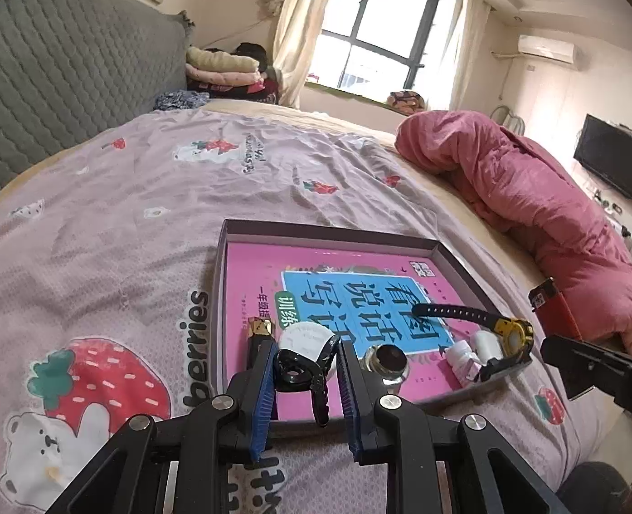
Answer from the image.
- the lilac sheet at [100, 247] or the shallow grey tray at [327, 234] in front: the lilac sheet
- closer one (the spot at [118, 387], the heaped pink blanket at [532, 201]): the spot at [118, 387]
- measured depth of the black clip at [298, 370]: 11.2 cm
- the white cap at [304, 338] camera distance: 20.5 cm
- farther item, the spot at [229, 281] vs the spot at [295, 359]: the spot at [229, 281]
- the metal fitting at [385, 360] camera depth: 18.3 cm
- the spot at [101, 289] camera range: 20.0 cm
- range to the spot at [295, 129]: 85.5 cm
